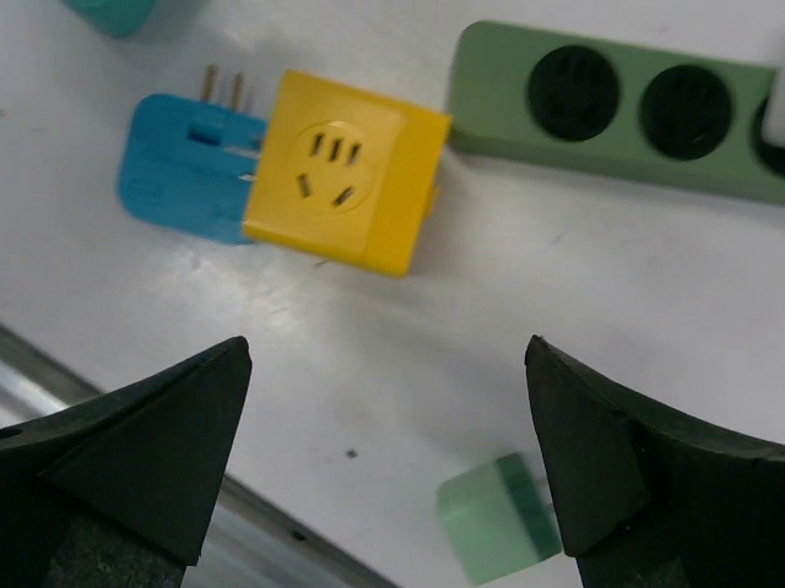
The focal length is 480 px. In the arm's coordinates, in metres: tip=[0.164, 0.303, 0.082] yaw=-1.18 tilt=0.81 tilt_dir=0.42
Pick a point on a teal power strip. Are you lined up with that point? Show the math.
Teal power strip: pixel (537, 97)
Where the gripper would land if it went straight down: (398, 321)
Gap right in the image: about 0.056 m
Gap up in the image: about 0.091 m
Image right, in the arm's axes = (cos(yaw), sin(yaw)) = (cos(-1.18), sin(-1.18)) = (0.381, -0.925)
Image up, in the arm's axes = (-sin(yaw), cos(yaw)) = (0.925, 0.381)
Move = gap right * image right + gap up * image up = 0.056 * (0.381, -0.925) + 0.091 * (0.925, 0.381) = (0.106, -0.017) m
Goal = tip + move = (0.164, 0.303) + (0.106, -0.017) = (0.270, 0.286) m
Distance to move = sqrt(0.106^2 + (-0.017)^2) = 0.107 m
Lined up (within 0.02 m)? 0.107 >= 0.02, so no
